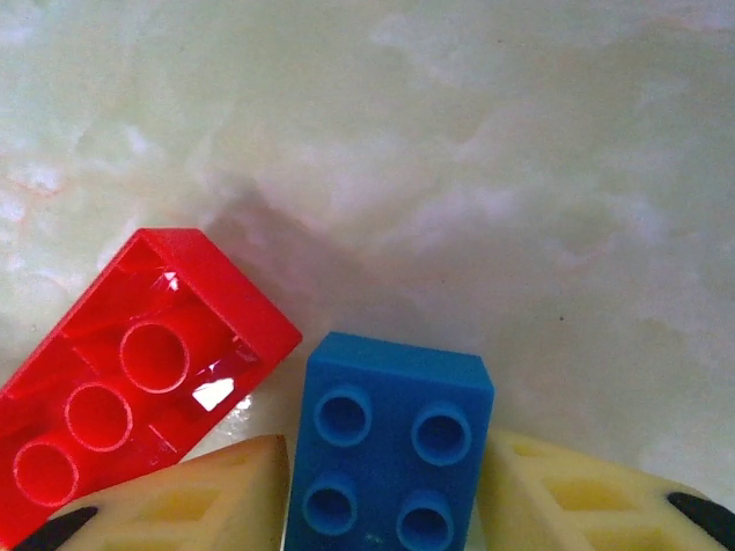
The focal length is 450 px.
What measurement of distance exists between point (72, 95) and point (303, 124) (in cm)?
5.2

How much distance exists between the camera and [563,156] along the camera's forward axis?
0.09 meters

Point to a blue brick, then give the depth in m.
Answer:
(392, 442), 0.074 m

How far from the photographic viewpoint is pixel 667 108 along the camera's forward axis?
0.271 ft

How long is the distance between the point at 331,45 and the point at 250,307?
0.05 meters

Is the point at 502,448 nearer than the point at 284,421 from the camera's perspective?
Yes

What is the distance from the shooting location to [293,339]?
90 mm

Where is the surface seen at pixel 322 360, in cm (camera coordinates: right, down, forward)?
(-0.7, 1.4, 7.4)

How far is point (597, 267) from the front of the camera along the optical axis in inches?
3.44

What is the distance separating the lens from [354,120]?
90 mm

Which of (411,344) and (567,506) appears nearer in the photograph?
(567,506)

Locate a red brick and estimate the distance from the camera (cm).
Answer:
(125, 381), 8.3 cm

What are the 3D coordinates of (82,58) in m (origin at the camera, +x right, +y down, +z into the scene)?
(-0.060, -0.046, 0.095)

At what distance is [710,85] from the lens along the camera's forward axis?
3.21 inches

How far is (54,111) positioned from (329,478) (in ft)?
0.31

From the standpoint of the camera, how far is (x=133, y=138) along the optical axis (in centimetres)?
9.6

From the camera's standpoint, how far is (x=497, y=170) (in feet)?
0.29
